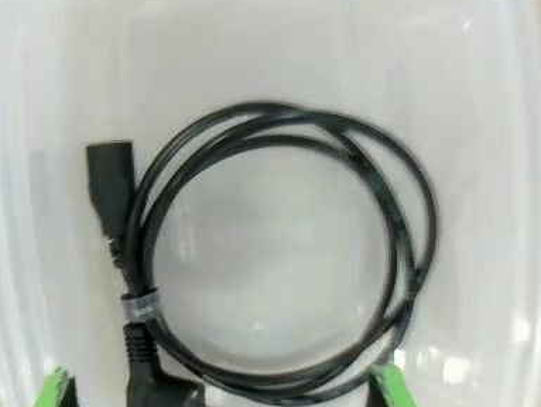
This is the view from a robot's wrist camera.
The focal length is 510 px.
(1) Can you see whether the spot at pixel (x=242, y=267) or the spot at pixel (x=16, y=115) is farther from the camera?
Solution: The spot at pixel (x=242, y=267).
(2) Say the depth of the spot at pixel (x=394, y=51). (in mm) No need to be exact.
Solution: About 263 mm.
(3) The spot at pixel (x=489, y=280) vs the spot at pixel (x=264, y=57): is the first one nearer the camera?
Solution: Yes.
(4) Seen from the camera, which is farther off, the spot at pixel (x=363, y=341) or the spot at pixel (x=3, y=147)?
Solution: The spot at pixel (x=363, y=341).
